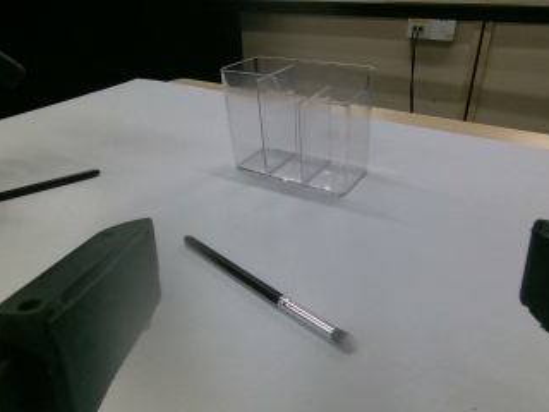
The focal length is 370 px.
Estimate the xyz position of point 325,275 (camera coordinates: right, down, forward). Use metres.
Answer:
(0.034, 0.047, 0.249)

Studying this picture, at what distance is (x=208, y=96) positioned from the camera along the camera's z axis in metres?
0.605

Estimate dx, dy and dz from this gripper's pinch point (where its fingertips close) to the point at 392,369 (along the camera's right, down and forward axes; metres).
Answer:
(0.042, 0.078, 0.076)

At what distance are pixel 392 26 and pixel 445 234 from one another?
4.409 feet

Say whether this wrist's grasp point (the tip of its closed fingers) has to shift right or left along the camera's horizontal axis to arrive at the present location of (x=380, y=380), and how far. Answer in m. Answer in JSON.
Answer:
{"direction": "right", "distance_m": 0.035}

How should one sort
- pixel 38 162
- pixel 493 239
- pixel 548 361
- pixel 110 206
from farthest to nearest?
pixel 38 162 > pixel 110 206 > pixel 493 239 > pixel 548 361

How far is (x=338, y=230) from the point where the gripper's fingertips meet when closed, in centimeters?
18.2

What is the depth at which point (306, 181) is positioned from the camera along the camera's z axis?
343 millimetres

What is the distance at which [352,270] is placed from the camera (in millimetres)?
251

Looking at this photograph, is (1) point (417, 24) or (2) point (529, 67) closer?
(2) point (529, 67)

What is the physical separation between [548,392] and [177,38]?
129.8 cm

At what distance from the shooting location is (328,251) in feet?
0.885

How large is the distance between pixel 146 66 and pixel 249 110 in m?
0.951

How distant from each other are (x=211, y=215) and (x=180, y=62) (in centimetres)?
107.8

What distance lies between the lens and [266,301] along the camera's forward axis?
0.775 feet

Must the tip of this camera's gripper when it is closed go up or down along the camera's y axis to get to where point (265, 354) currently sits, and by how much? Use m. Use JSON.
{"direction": "down", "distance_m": 0.075}

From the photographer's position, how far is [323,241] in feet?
0.920

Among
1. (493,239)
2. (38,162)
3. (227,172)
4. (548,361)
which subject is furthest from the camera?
(38,162)

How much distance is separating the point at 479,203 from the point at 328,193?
5.10 inches

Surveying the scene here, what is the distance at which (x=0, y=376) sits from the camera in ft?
0.179

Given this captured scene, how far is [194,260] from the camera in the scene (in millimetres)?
275

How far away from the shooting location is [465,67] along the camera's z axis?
1308mm

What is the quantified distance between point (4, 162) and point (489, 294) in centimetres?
50.4

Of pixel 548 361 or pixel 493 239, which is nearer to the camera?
pixel 548 361

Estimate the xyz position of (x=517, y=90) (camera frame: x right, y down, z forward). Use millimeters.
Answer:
(858, -410, 1243)

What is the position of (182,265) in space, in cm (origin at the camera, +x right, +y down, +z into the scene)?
(-6.5, 4.2, 27.2)

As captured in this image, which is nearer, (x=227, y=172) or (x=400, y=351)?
(x=400, y=351)
